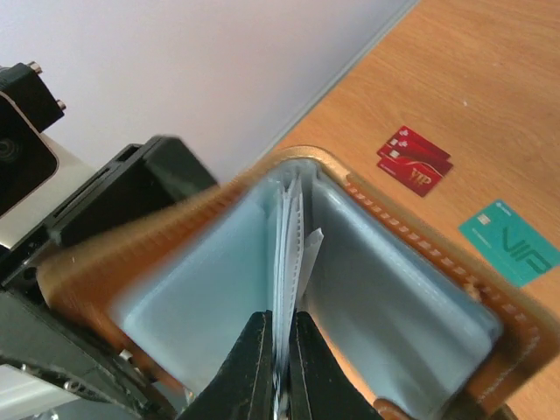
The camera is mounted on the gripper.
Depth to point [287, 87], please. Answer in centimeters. Depth: 63.2 centimeters.
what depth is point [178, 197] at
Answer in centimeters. About 15.4 centimeters from the camera.
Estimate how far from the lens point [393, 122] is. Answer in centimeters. 48.8 centimeters.
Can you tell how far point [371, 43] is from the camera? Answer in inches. I'd estimate 24.7 inches.
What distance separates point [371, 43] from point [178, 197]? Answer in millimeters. The distance is about 601 millimeters.
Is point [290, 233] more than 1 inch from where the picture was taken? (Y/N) Y
